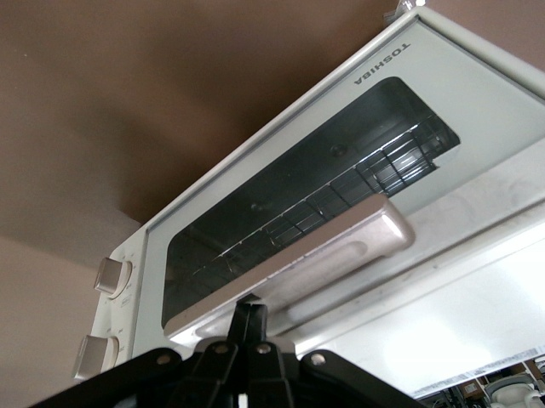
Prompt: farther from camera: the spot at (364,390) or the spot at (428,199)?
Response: the spot at (428,199)

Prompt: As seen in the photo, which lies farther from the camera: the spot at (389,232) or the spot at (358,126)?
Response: the spot at (358,126)

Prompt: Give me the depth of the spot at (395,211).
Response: 133 mm

